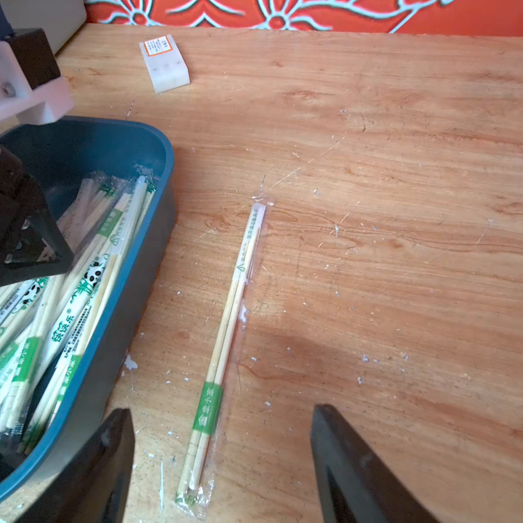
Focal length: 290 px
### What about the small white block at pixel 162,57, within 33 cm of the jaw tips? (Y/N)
N.

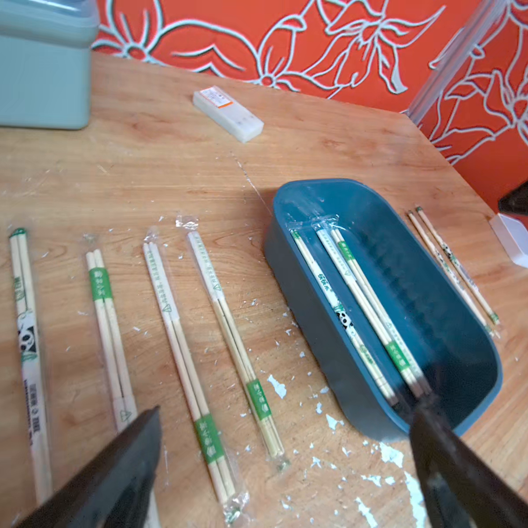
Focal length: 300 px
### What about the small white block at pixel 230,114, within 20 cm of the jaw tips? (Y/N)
N.

